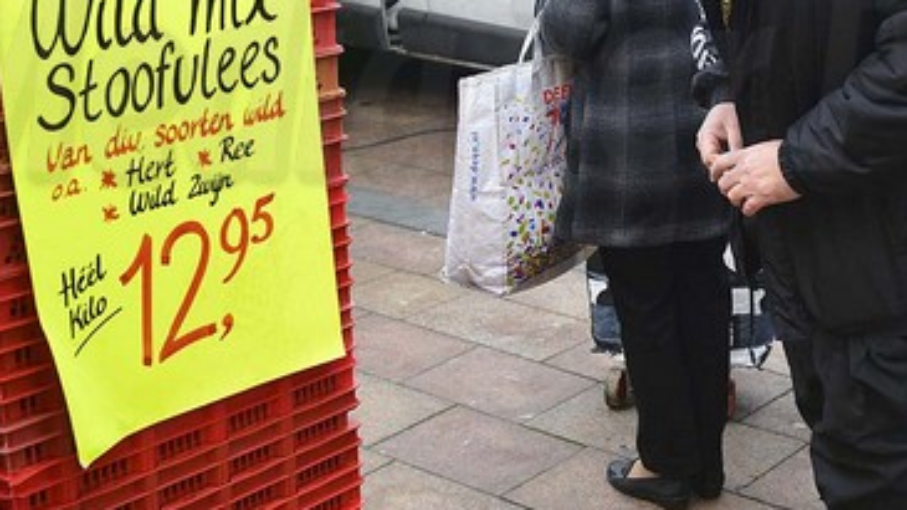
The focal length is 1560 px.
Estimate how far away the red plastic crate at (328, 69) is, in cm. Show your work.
Edges: (331, 48), (334, 96)
Actual size: about 8.5 cm
Size in the image = sqrt((334 - 331)^2 + (96 - 48)^2) = 48 px
Depth = focal length * actual size / size in the image = 1560 * 8.5 / 48 = 276.2 cm
